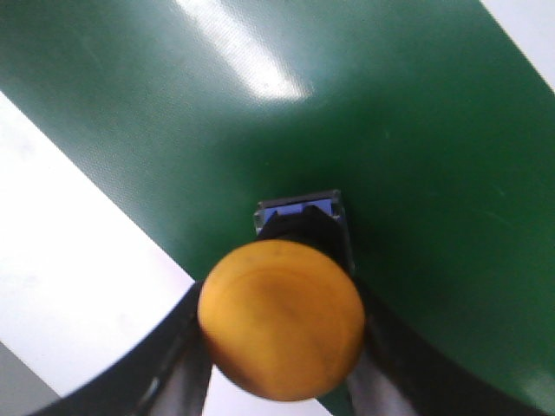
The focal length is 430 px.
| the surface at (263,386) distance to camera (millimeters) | 89 |
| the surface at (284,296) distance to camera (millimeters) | 89 |
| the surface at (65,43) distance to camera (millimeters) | 165 |
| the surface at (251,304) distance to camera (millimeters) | 89 |
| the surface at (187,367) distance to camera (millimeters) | 84 |
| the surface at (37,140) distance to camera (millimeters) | 246 |
